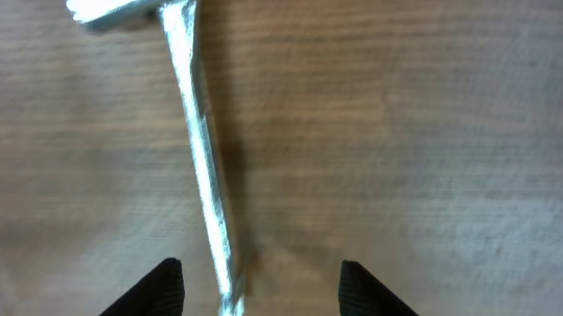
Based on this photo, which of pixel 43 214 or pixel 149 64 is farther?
pixel 43 214

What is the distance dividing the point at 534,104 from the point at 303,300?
0.11 m

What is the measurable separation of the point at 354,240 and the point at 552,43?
0.280 ft

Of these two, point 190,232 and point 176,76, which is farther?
point 190,232

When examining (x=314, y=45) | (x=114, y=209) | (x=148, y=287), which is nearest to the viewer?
(x=148, y=287)

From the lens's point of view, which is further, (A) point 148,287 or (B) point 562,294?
(B) point 562,294

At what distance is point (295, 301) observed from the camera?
140 millimetres

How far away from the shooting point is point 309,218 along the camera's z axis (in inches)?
4.91

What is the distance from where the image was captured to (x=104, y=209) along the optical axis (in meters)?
0.13

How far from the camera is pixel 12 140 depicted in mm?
117

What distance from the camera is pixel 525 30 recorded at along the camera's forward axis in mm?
99

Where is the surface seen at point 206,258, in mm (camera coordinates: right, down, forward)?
(-30, 40, 134)

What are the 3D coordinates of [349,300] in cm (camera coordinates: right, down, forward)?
(1.7, 3.5, 8.6)

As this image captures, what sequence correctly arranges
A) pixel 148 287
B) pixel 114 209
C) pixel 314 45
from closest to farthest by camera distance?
pixel 148 287 < pixel 314 45 < pixel 114 209

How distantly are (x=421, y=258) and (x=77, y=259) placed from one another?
137mm

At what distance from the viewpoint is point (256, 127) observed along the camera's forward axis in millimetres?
112

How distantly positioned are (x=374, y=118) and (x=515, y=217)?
0.205 ft

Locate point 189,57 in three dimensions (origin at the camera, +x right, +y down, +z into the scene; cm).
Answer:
(-2.7, -2.9, 9.6)

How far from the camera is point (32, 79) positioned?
0.354ft

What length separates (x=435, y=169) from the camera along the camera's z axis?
0.380ft

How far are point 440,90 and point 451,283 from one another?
0.249ft

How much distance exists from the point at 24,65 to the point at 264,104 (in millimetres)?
81

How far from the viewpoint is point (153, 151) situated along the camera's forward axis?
11.7 cm
